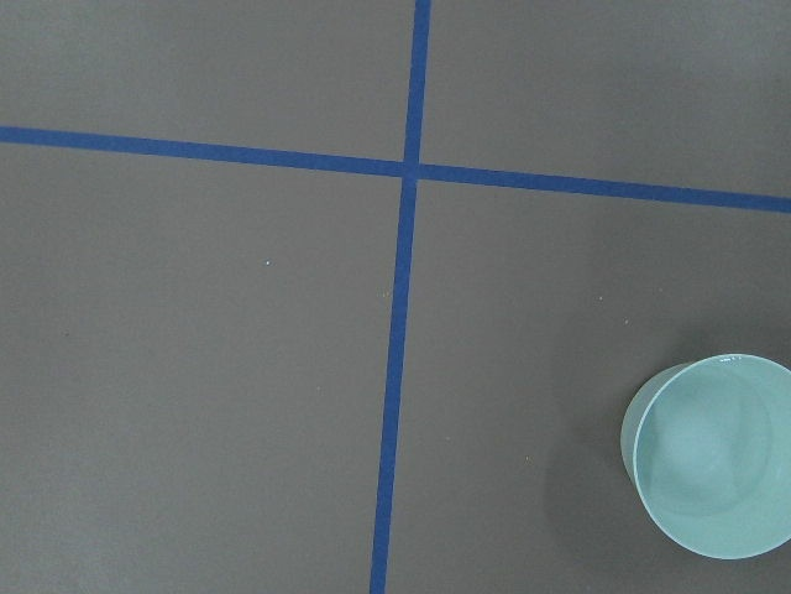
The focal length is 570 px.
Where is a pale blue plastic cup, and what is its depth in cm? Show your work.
Position in the image: (707, 423)
Edge pixels: (705, 359), (705, 555)
Size in pixels = 555 − 359 = 196 px
Real size ≈ 12.1 cm
Depth = focal length × real size / size in pixels = 570 × 12.1 / 196 = 35.2 cm
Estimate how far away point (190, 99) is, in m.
0.366
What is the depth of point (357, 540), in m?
0.376
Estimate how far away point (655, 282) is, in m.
0.380
